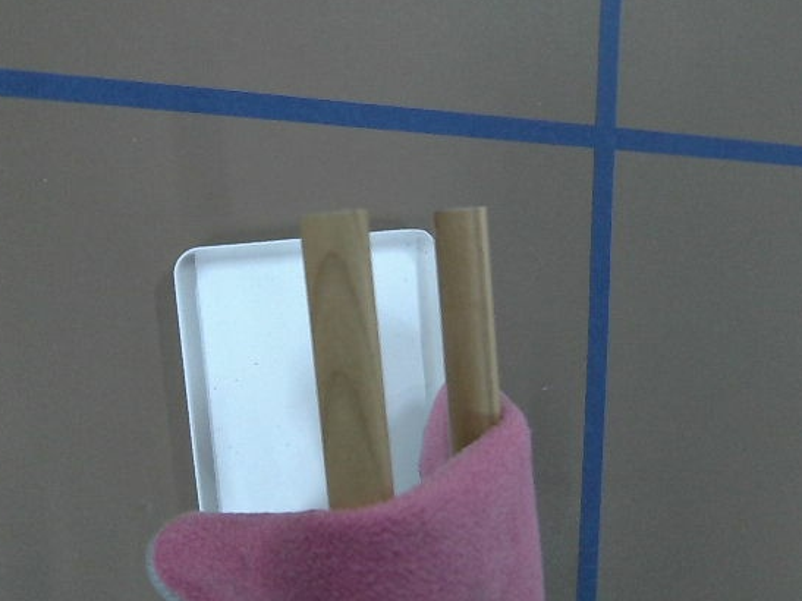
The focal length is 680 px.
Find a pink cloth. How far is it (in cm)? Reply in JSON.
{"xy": [436, 566], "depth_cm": 13.8}
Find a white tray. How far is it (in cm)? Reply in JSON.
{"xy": [241, 292], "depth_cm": 26.7}
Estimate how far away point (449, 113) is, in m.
0.29
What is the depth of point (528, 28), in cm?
29.3
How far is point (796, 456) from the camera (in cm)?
33.5
